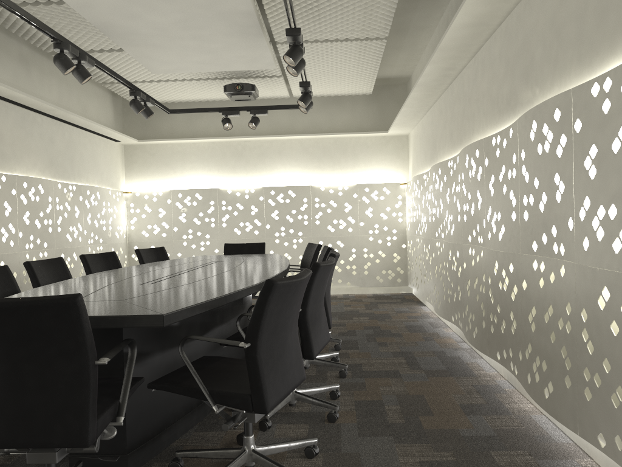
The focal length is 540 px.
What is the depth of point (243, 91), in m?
5.58
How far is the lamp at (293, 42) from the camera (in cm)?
321.4
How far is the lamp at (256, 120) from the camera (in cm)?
533.5
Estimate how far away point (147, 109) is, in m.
4.67
